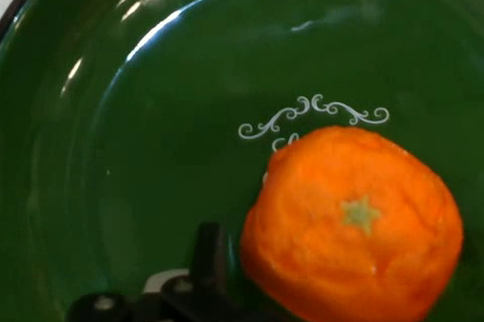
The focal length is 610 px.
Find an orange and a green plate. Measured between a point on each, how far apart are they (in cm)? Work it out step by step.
Orange: at (353, 229), depth ≈ 16.5 cm
Green plate: at (50, 142), depth ≈ 21.5 cm
Difference in the image plane ≈ 9.9 cm
Depth difference = 21.5 - 16.5 = 5.0 cm
Straight-line distance = √(difference in the image plane² + depth difference²) = √(9.9² + 5.0²) = 11.1 cm
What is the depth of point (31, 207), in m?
0.208
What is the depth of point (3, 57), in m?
0.202
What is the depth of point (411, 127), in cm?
21.8
